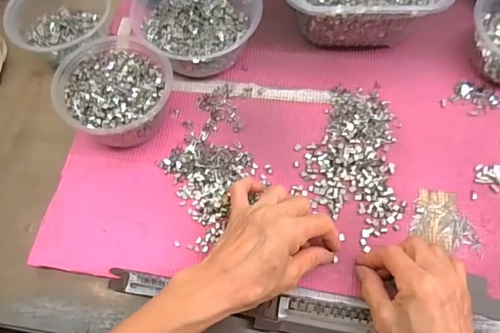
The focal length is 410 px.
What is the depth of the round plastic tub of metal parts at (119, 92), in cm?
42.9
